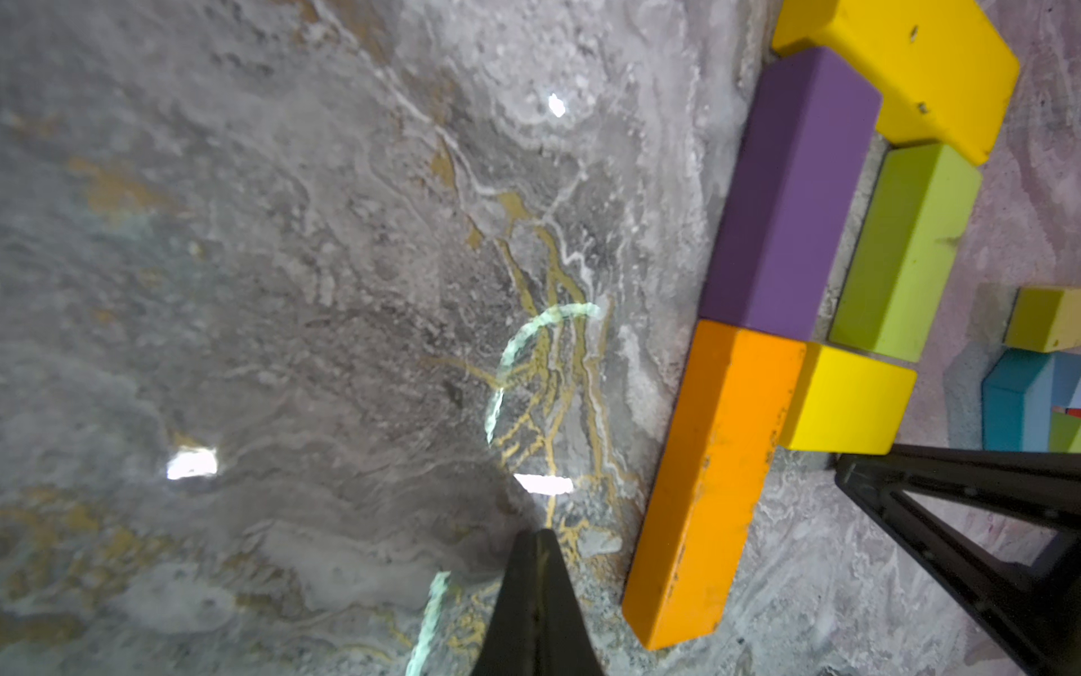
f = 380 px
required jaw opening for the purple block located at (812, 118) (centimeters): 3.1
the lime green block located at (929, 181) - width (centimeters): 3.2
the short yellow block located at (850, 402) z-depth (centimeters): 11.8
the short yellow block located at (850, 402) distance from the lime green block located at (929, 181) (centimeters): 6.5
